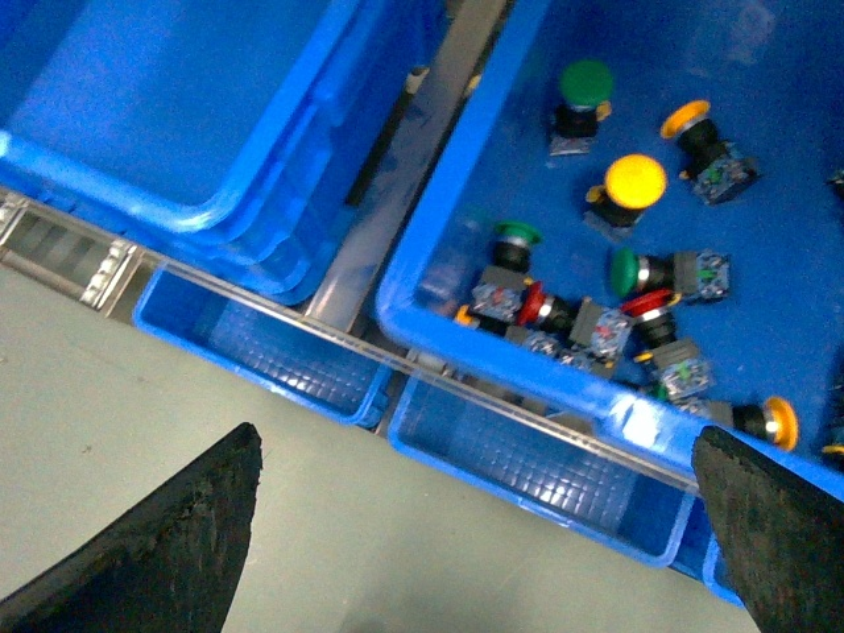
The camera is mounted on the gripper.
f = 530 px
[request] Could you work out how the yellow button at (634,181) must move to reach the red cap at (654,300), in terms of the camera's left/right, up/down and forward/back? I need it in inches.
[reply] 0.8 right, then 3.1 down, then 0.6 forward
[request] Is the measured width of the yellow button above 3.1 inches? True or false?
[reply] false
